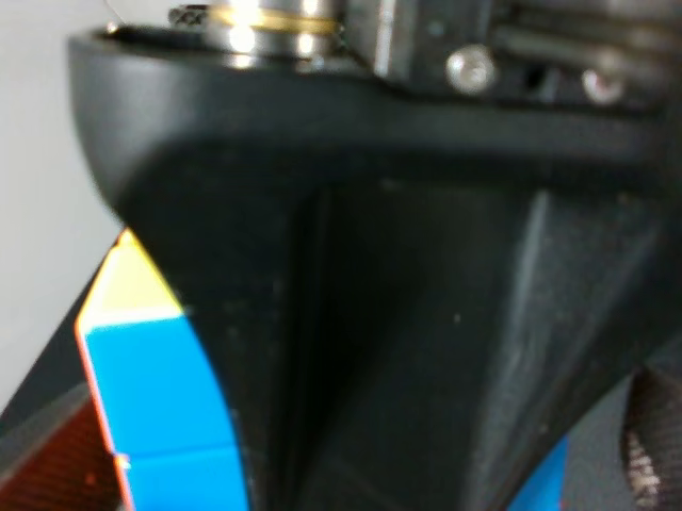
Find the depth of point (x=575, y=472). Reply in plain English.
Seen from the camera, point (x=575, y=472) lies at a depth of 13.2 inches.
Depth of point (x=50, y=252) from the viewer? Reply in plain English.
Relative to the camera, point (x=50, y=252) sits at a depth of 20.1 inches.
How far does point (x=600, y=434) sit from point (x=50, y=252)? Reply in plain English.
Straight-line distance, point (x=50, y=252) to point (x=600, y=434): 16.2 inches.
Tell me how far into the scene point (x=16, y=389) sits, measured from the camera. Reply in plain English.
The camera's distance to point (x=16, y=389) comes out to 19.5 inches.
